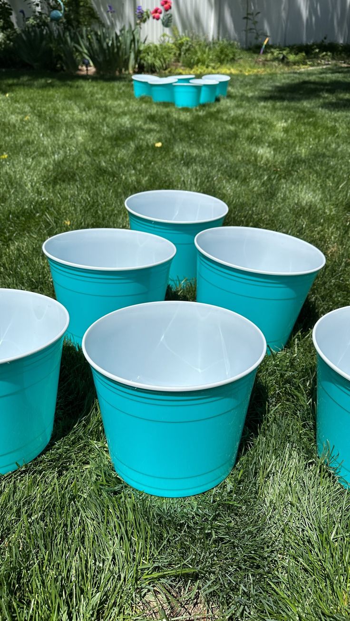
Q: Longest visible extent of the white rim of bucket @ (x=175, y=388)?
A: 10.1 in.
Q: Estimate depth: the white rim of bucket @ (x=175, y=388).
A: 35.8 in.
